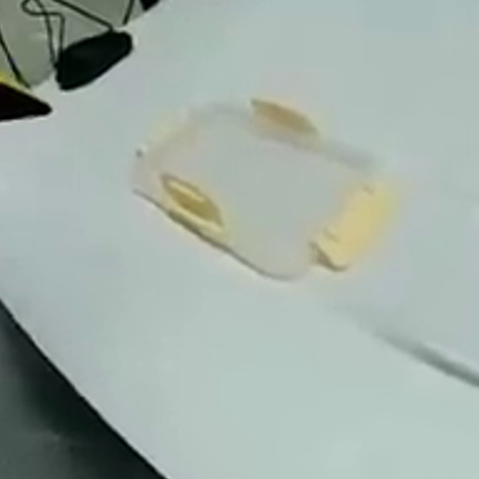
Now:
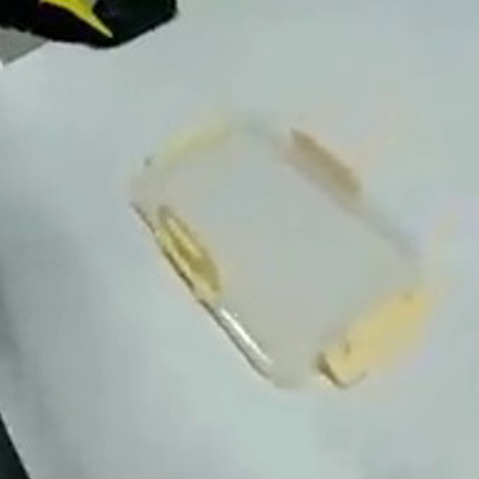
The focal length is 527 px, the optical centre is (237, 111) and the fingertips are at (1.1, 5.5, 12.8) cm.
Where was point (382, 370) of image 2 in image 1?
[369, 252]
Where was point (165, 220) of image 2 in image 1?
[168, 185]
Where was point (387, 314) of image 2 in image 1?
[358, 206]
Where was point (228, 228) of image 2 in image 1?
[219, 178]
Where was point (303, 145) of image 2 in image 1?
[263, 111]
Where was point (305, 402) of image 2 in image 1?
[309, 287]
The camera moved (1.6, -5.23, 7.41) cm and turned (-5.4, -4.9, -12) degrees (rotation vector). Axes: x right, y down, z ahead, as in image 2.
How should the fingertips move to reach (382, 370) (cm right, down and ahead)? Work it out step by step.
Same point in image 1: (369, 252)
Lens distortion: too large to triangulate
Estimated depth ≈ 22.1 cm
Right of the camera ≈ 6.9 cm
Down from the camera ≈ 12.3 cm
Offset = (right, down, depth) - fingertips = (6.9, 12.3, 22.1) - (1.1, 5.5, 12.8) = (5.8, 6.8, 9.3) cm
Between the fingers? no
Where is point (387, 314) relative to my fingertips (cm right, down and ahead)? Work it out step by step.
Same point in image 1: (358, 206)
Lens distortion: too large to triangulate
Estimated depth ≈ 24.4 cm
Right of the camera ≈ 7.5 cm
Down from the camera ≈ 10.2 cm
Offset = (right, down, depth) - fingertips = (7.5, 10.2, 24.4) - (1.1, 5.5, 12.8) = (6.4, 4.7, 11.6) cm
Between the fingers? no
